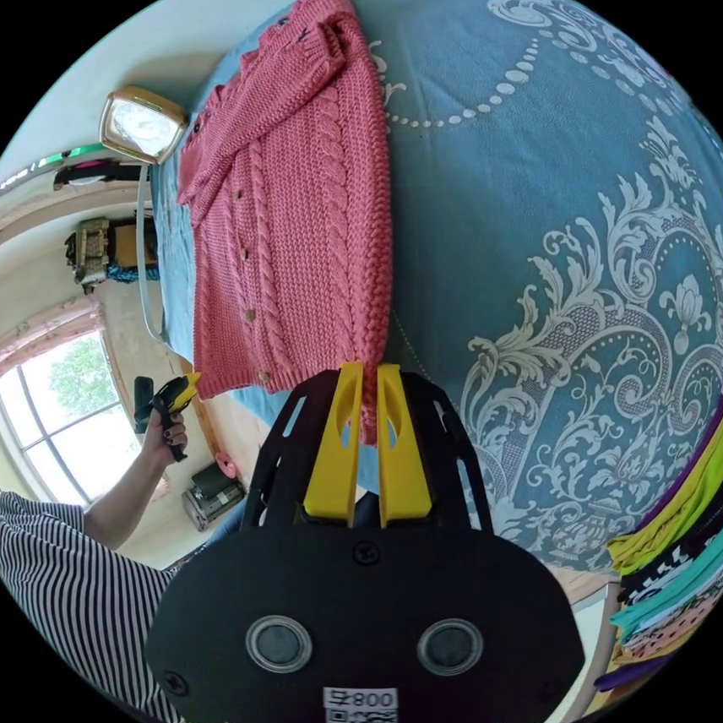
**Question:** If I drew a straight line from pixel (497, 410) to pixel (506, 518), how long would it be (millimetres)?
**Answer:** 149 mm

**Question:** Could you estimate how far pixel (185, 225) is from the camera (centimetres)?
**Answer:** 56.2 cm

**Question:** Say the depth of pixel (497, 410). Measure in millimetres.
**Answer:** 208 mm

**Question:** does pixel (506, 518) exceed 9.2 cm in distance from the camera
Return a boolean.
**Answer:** true

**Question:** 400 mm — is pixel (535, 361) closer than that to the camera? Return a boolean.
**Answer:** true

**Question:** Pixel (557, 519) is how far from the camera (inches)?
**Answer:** 7.0 in

